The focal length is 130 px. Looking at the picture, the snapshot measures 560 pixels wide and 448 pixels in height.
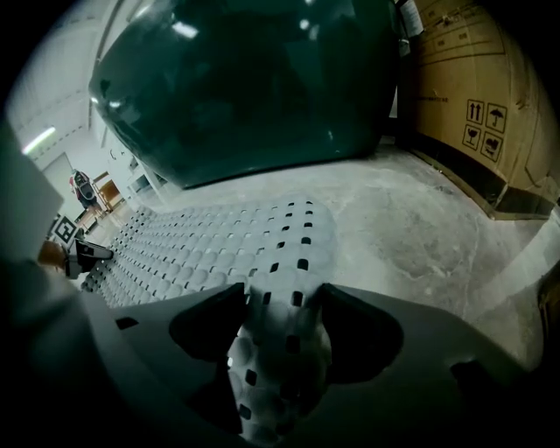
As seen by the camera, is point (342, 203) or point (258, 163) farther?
point (258, 163)

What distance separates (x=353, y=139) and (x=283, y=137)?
15.5 centimetres

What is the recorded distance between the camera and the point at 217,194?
1.031ft

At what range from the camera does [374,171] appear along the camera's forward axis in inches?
9.23

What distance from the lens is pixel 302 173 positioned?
0.29m

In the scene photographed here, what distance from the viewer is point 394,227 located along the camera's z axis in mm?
137

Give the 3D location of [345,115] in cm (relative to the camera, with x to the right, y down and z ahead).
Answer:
(12.8, -20.9, 20.7)

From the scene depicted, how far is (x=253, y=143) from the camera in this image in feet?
0.90

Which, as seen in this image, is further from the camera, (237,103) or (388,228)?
(237,103)

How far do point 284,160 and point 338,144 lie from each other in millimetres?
131

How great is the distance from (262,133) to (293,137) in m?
0.07

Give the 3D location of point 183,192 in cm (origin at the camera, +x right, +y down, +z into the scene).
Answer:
(-35.5, -10.1, 41.1)

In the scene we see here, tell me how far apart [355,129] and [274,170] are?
0.713 ft

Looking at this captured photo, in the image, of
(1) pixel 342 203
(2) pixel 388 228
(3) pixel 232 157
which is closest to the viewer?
(2) pixel 388 228

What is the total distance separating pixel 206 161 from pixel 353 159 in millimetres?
389

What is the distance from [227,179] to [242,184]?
0.294 ft

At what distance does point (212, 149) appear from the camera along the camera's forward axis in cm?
28.8

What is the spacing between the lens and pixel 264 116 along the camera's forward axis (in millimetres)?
224

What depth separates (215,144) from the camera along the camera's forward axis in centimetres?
27.8

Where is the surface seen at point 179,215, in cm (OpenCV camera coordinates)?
(-18.2, -0.9, 20.4)

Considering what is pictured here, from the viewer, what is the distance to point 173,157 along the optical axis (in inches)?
11.93

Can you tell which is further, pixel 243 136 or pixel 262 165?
pixel 262 165

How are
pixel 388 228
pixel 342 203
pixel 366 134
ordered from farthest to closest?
pixel 366 134 → pixel 342 203 → pixel 388 228
